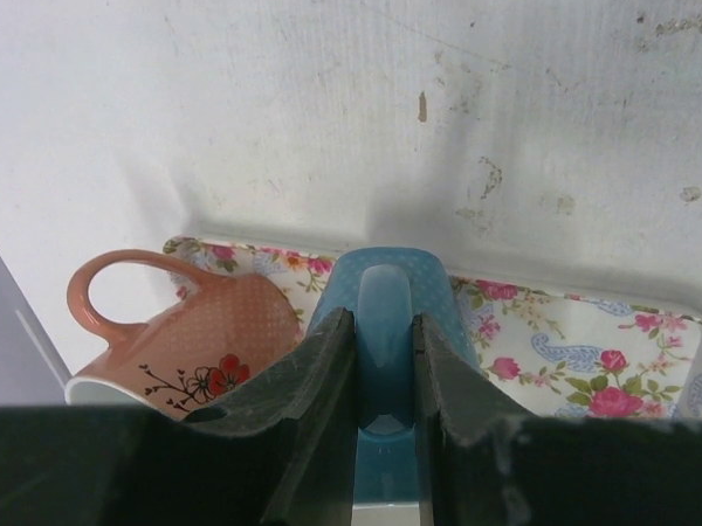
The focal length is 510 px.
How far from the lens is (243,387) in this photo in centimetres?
8.7

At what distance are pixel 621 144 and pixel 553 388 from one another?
0.136 meters

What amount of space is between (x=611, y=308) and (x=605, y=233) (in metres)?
0.038

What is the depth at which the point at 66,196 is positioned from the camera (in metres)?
0.345

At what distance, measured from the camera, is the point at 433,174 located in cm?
22.3

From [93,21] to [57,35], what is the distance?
0.028 meters

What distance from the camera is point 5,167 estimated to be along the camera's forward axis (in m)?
0.354

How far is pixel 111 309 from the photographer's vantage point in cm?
40.1

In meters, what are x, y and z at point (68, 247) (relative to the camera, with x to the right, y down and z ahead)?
(-0.198, -0.011, 0.377)

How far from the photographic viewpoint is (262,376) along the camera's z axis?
0.305 ft

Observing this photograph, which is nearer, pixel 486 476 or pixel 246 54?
pixel 486 476

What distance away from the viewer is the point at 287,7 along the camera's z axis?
209 mm

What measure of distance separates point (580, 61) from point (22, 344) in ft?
1.752

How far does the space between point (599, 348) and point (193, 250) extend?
0.771ft

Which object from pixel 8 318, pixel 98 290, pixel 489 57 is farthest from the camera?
pixel 8 318

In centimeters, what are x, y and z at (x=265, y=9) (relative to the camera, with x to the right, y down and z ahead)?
(-3.5, -10.5, 21.4)

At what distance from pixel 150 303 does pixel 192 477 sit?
36.6cm

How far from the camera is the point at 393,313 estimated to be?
0.132 metres

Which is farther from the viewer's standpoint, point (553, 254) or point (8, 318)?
point (8, 318)

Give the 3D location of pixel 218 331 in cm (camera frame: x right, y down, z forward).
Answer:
(-6.5, 3.4, 25.7)

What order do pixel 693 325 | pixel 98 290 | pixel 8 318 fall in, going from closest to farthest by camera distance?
pixel 693 325 → pixel 98 290 → pixel 8 318

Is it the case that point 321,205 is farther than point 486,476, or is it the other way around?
point 321,205

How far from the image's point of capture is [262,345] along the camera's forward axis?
271 millimetres
